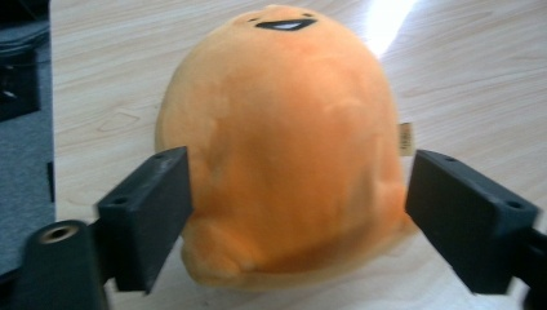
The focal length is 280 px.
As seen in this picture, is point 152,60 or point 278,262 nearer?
point 278,262

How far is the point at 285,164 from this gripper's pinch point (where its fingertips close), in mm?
27

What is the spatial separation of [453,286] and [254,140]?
0.161m

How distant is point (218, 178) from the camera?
0.093m

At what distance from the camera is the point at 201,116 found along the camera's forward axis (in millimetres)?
97

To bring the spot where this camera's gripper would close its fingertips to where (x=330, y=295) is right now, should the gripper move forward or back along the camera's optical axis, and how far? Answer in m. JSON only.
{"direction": "forward", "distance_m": 0.052}

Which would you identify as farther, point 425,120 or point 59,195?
point 425,120

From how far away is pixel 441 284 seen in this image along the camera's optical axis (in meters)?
0.168

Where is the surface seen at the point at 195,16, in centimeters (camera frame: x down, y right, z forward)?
(-13.9, -7.8, 27.9)

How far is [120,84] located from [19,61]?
122.3 centimetres

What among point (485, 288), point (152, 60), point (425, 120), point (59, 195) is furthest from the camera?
point (152, 60)

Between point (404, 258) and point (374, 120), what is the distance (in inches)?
4.64

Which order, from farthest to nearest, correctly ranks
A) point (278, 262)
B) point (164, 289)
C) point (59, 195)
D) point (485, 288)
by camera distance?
point (59, 195) → point (164, 289) → point (278, 262) → point (485, 288)

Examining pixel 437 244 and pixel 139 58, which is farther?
pixel 139 58

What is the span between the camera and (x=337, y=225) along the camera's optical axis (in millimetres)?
98

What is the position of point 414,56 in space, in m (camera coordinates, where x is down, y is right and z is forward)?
(-0.089, 0.127, 0.251)

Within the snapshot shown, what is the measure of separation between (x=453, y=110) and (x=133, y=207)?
24.4cm

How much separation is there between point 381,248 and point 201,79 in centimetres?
9.9

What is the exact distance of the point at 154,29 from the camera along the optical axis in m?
0.271

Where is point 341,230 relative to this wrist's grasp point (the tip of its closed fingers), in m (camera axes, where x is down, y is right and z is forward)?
(0.022, 0.017, -0.005)

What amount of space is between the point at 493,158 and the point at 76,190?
30.2 centimetres

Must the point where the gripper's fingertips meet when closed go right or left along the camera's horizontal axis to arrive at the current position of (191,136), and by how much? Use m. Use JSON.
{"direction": "left", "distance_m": 0.038}

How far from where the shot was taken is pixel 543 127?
21.6 centimetres

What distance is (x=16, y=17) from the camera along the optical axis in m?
1.117

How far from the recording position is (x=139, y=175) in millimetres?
78

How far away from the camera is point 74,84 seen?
24.0 cm

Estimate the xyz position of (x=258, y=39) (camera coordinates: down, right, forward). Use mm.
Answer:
(-42, -5, 100)
